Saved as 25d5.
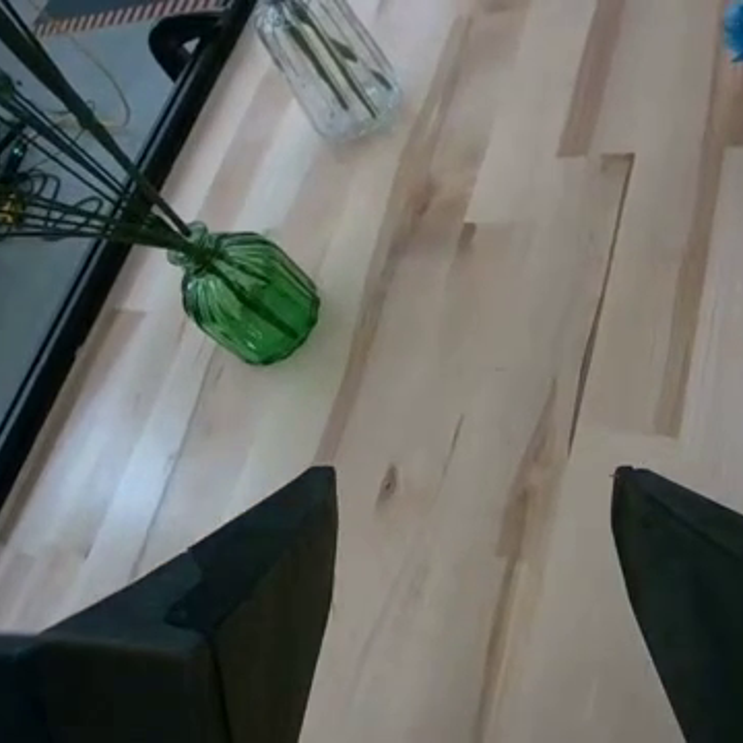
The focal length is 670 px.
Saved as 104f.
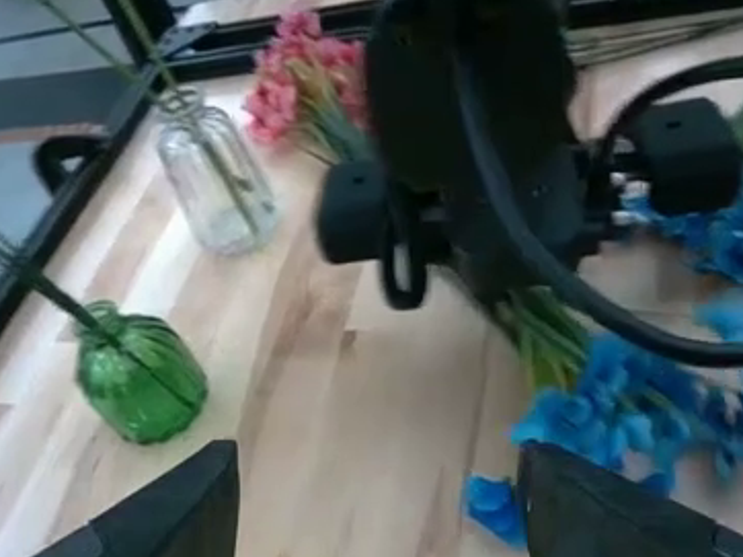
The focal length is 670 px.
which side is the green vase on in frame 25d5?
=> left
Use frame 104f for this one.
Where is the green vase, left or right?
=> left
